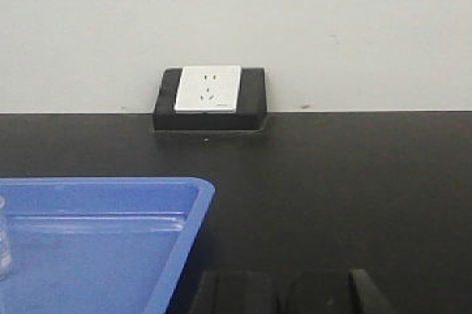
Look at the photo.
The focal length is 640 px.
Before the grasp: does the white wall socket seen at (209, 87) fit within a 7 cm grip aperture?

No

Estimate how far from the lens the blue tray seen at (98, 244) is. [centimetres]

57 cm

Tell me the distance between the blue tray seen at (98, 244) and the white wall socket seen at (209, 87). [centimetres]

38 cm

